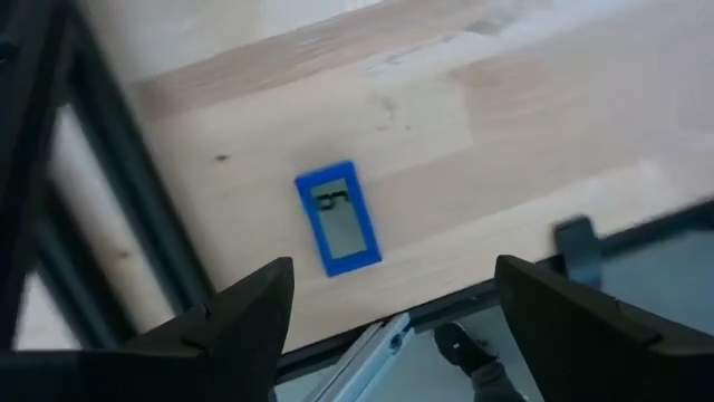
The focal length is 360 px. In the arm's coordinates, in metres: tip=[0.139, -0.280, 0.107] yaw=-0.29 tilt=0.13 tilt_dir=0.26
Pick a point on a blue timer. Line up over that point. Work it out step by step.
Blue timer: pixel (328, 185)
Where the gripper would land: (359, 188)
Offset right in the image ≈ -0.018 m
Offset up in the image ≈ 0.002 m
Image right, in the arm's axes = (cos(yaw), sin(yaw)) = (cos(-0.29), sin(-0.29)) = (0.958, -0.286)
Image up, in the arm's axes = (-sin(yaw), cos(yaw)) = (0.286, 0.958)
Move = offset right * image right + offset up * image up = -0.018 * (0.958, -0.286) + 0.002 * (0.286, 0.958) = (-0.017, 0.007) m
New position = tip + move = (0.139, -0.280) + (-0.017, 0.007) = (0.122, -0.273) m
Distance to move = sqrt((-0.017)^2 + 0.007^2) = 0.018 m
Lined up already (within 0.02 m)? 0.018 < 0.02, so yes
